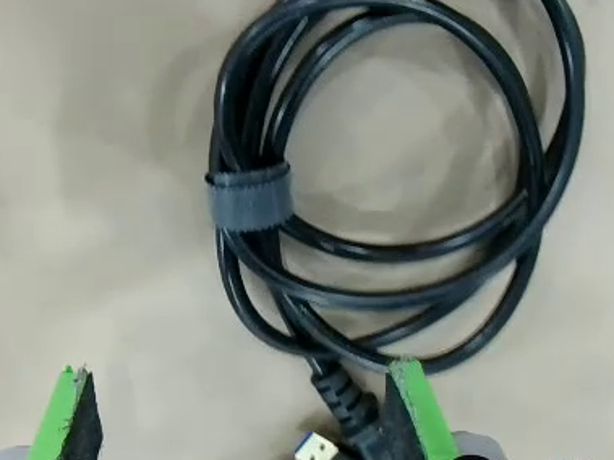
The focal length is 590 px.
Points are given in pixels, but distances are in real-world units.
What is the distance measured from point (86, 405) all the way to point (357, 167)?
10.0 cm

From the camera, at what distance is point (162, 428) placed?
0.674 ft

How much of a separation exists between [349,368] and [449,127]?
0.09m

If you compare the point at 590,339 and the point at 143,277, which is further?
the point at 590,339

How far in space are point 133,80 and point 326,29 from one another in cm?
5.4

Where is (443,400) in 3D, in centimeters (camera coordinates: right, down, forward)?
(5.3, 6.5, 21.5)

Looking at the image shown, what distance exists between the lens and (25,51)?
0.14 metres

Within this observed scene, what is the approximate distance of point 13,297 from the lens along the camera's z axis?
6.92 inches

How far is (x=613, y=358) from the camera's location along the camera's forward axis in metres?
0.22

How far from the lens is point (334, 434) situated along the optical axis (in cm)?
21.4

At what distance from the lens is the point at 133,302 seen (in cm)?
18.2

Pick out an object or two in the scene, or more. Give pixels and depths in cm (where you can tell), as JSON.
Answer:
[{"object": "gold-tipped USB plug", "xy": [316, 451], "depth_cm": 20.4}, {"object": "thick round coil", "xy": [405, 159], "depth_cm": 17.2}, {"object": "grey band", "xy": [251, 196]}]

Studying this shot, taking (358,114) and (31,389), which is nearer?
(358,114)

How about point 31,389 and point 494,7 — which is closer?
point 494,7

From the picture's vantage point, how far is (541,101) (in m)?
0.17

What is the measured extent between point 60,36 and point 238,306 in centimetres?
9.5

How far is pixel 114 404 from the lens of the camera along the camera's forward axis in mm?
198

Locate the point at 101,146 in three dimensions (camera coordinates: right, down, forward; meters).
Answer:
(-0.058, -0.024, 0.159)
